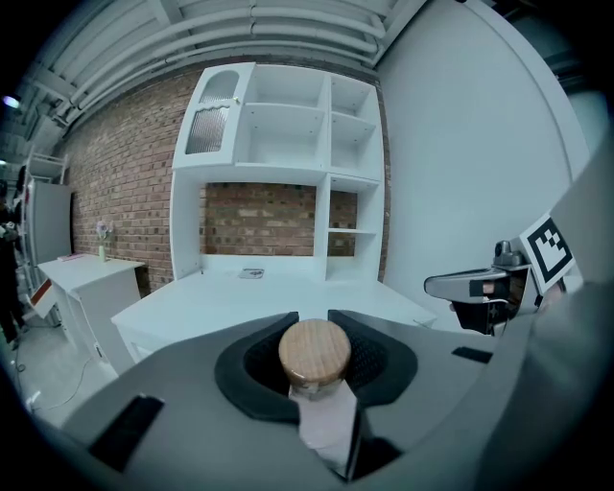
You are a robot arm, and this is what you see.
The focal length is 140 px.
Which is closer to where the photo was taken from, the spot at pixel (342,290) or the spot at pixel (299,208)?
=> Looks like the spot at pixel (342,290).
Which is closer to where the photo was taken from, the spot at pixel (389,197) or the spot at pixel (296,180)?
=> Looks like the spot at pixel (296,180).
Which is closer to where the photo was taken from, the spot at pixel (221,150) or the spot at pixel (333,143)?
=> Looks like the spot at pixel (221,150).
